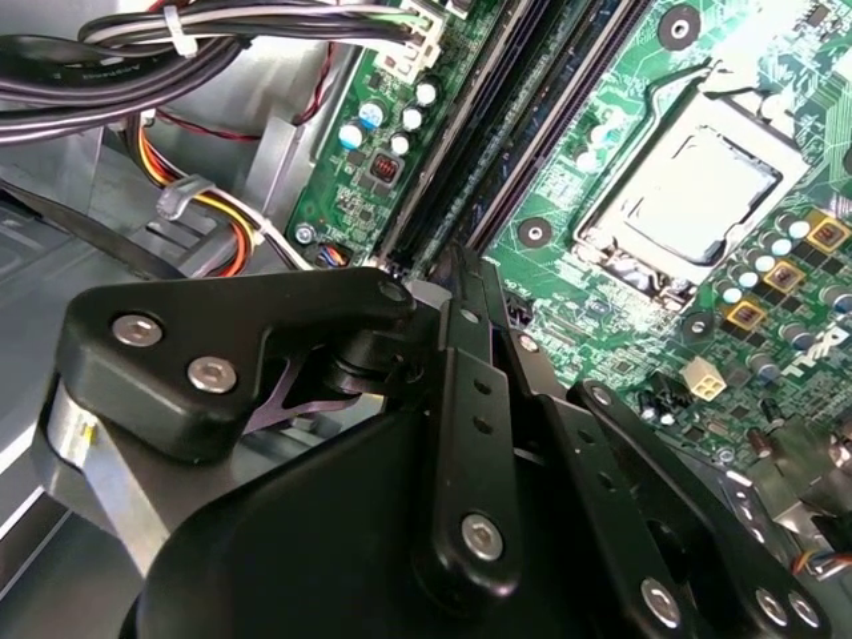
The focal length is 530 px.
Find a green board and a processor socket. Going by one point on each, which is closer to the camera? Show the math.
Green board: at (602, 332), depth ~ 21.0 cm
Processor socket: at (711, 172), depth ~ 16.9 cm
Comparison: 16.9 < 21.0
Closer to the camera: processor socket
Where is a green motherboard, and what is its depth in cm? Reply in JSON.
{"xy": [714, 120], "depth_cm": 16.2}
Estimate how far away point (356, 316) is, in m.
0.104
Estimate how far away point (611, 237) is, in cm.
18.7
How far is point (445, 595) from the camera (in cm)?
6.0
